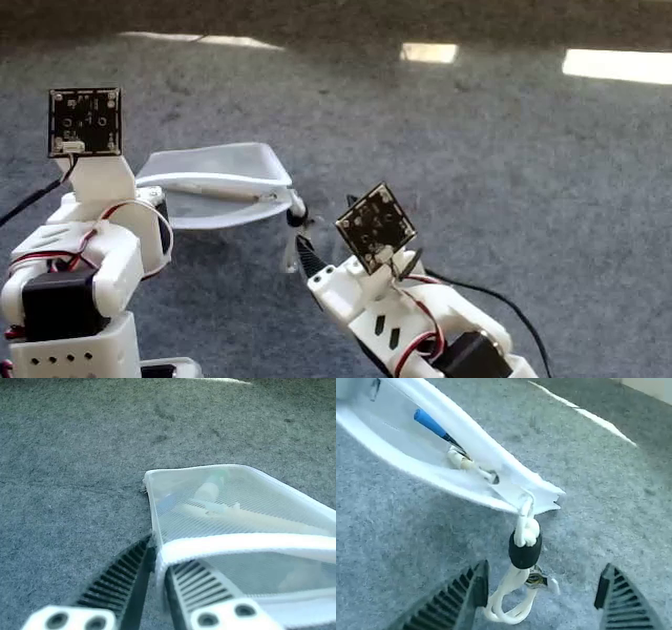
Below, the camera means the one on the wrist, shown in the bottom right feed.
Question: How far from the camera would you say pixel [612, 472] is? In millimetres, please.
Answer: approximately 342 millimetres

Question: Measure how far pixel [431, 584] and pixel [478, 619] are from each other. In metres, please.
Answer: approximately 0.053 metres

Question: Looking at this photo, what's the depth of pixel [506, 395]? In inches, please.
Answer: approximately 17.1 inches

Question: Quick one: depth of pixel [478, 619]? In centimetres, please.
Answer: approximately 23.9 centimetres

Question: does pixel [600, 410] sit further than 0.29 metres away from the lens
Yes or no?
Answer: yes

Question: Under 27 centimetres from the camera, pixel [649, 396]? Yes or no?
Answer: no

